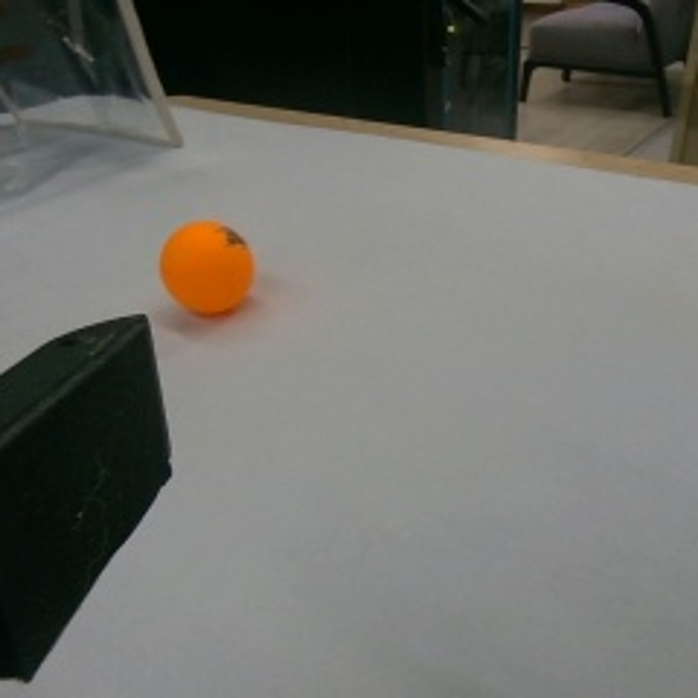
Width-wise, the orange ball near (207, 254) comes in at 4 centimeters.
